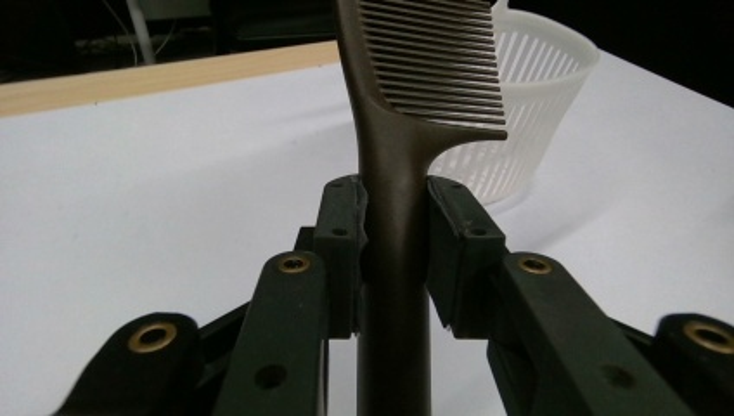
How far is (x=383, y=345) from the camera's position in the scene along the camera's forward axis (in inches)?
3.59

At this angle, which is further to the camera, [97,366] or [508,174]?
[508,174]

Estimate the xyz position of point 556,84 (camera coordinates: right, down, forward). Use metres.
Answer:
(0.096, -0.063, 0.190)

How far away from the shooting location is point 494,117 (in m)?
0.118

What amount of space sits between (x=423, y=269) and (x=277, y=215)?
149 millimetres

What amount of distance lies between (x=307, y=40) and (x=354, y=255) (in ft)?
3.577

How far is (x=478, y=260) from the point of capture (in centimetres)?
7.8

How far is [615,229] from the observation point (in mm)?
259

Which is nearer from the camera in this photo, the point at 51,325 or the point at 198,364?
the point at 198,364

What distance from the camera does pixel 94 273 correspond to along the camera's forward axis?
18.7 cm

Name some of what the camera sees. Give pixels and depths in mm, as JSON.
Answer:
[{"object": "dark comb", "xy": [407, 156], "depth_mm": 104}]

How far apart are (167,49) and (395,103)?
192.2cm

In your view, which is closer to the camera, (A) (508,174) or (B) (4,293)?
(B) (4,293)

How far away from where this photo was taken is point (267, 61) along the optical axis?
16.53 inches

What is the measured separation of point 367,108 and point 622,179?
0.288m

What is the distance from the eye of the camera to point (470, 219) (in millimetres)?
85

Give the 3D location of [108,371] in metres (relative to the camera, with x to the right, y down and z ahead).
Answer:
(-0.036, 0.023, 0.052)

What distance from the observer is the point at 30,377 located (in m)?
0.151
